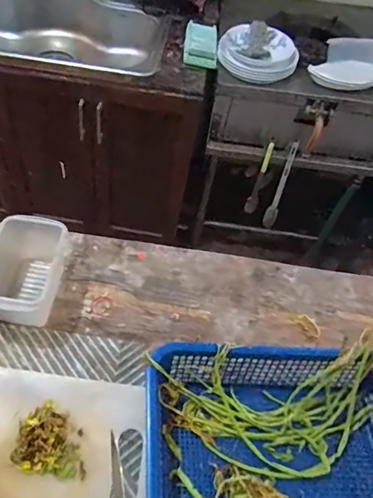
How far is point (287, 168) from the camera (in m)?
1.320
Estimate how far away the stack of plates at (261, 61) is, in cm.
125.9
